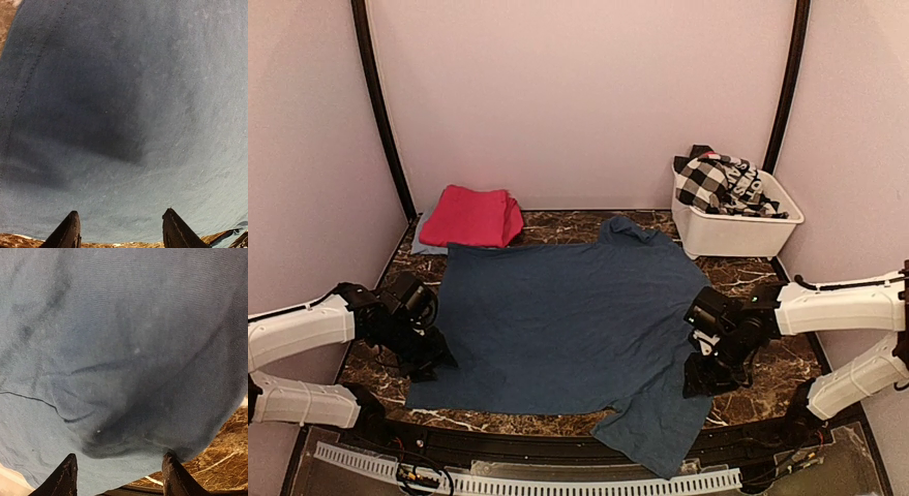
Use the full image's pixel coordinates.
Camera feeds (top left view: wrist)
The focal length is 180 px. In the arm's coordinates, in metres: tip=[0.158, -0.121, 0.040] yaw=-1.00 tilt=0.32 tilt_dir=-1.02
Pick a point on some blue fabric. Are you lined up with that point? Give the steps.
Blue fabric: pixel (137, 103)
Where the gripper would land: (108, 185)
Offset right in the picture ≈ 0.021 m
Offset up in the picture ≈ 0.057 m
Picture right, in the arm's axes = (cos(yaw), sin(yaw)) = (cos(-1.00), sin(-1.00)) = (0.540, -0.841)
Picture up, in the arm's axes = (-sin(yaw), cos(yaw)) = (0.841, 0.540)
Move = offset right × picture right + offset up × picture up = 0.021 × (0.540, -0.841) + 0.057 × (0.841, 0.540) = (0.059, 0.013) m
New position = tip + move = (0.158, -0.121) + (0.059, 0.013) = (0.217, -0.108) m
Distance to move = √(0.059² + 0.013²) = 0.060 m
Lined up (within 0.02 m)? 0.060 ≥ 0.02, so no
